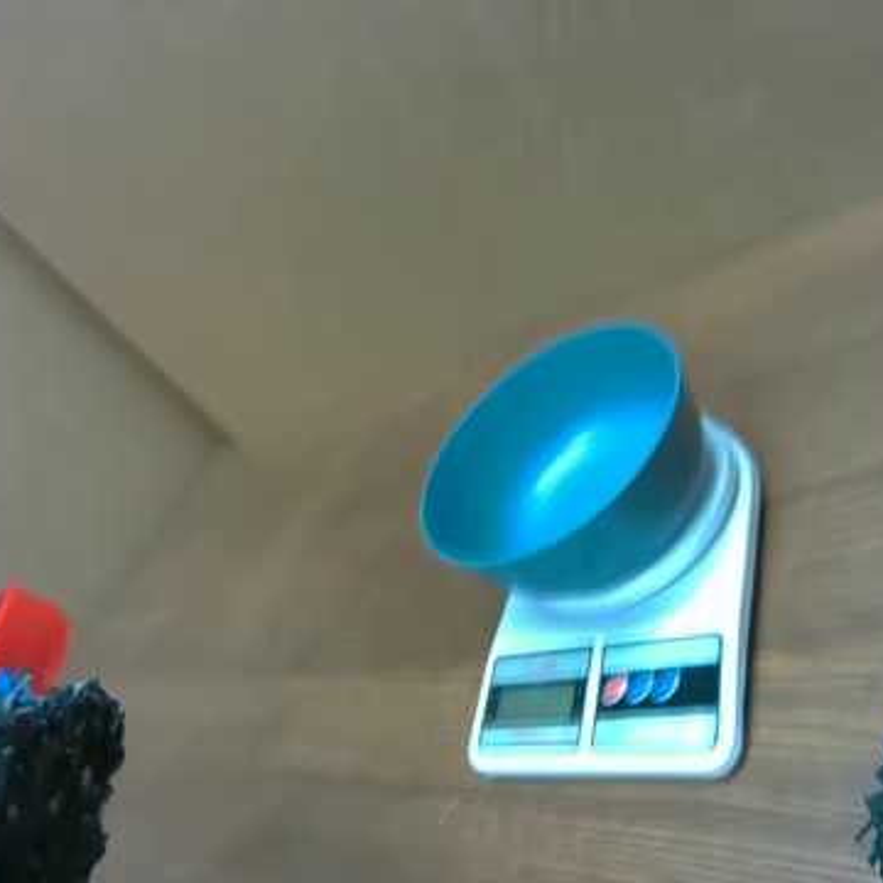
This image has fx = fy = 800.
### Would the test x > width / 2 evaluate to true for the scale at 611,690?
a) yes b) no
a) yes

### If someone looks at this photo as it is, which side, right or left, should they search for the scale at 611,690?
a) left b) right
b) right

